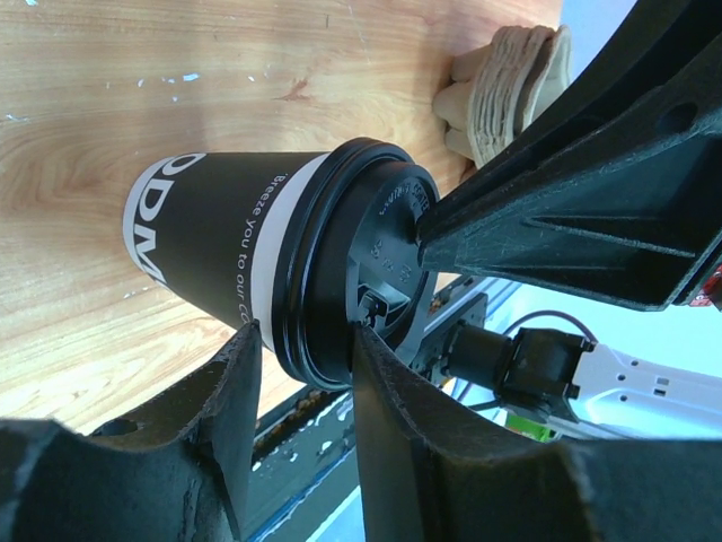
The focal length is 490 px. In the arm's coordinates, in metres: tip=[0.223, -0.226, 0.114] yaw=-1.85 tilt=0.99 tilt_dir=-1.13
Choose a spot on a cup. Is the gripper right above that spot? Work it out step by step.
Cup: at (218, 243)
Spot straight below the gripper: (305, 332)
Offset right in the image ≈ -0.001 m
Offset up in the image ≈ 0.023 m
Image right, in the arm's axes = (cos(yaw), sin(yaw)) = (cos(-1.85), sin(-1.85)) = (-0.276, -0.961)
Image up, in the arm's axes = (-sin(yaw), cos(yaw)) = (0.961, -0.276)
Move = offset right * image right + offset up * image up = -0.001 * (-0.276, -0.961) + 0.023 * (0.961, -0.276) = (0.022, -0.005) m
Goal = tip + move = (0.223, -0.226) + (0.022, -0.005) = (0.245, -0.231) m
Length of the move = sqrt(0.022^2 + (-0.005)^2) = 0.023 m
Lined up (within 0.02 m)? 0.023 >= 0.02, so no
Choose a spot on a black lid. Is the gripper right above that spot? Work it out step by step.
Black lid: at (364, 271)
Spot straight below the gripper: (305, 332)
Offset right in the image ≈ 0.015 m
Offset up in the image ≈ 0.019 m
Image right, in the arm's axes = (cos(yaw), sin(yaw)) = (cos(-1.85), sin(-1.85)) = (-0.276, -0.961)
Image up, in the arm's axes = (-sin(yaw), cos(yaw)) = (0.961, -0.276)
Move = offset right * image right + offset up * image up = 0.015 * (-0.276, -0.961) + 0.019 * (0.961, -0.276) = (0.014, -0.020) m
Goal = tip + move = (0.223, -0.226) + (0.014, -0.020) = (0.237, -0.246) m
Length of the move = sqrt(0.014^2 + (-0.020)^2) = 0.024 m
Lined up (within 0.02 m)? 0.024 >= 0.02, so no
